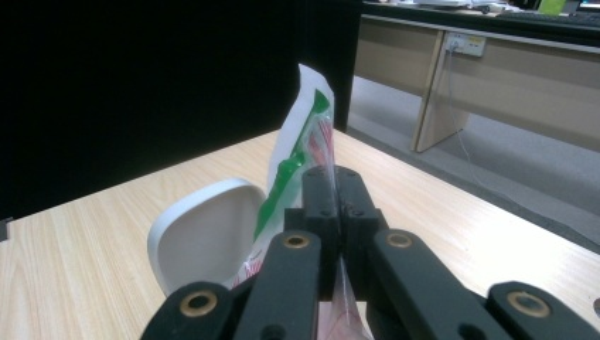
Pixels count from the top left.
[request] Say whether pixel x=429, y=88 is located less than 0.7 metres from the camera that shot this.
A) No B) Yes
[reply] A)
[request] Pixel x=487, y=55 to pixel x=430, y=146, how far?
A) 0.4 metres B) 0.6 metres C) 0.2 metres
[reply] B)
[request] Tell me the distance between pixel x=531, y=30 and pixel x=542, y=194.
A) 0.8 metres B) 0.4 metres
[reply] A)
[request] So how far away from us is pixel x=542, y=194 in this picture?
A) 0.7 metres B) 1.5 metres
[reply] B)
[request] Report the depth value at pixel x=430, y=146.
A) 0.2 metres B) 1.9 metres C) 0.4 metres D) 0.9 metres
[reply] B)
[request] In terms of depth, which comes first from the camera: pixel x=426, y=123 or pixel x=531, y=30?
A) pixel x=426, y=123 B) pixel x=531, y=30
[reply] B)
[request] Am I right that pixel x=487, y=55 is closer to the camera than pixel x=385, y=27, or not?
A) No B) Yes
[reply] B)
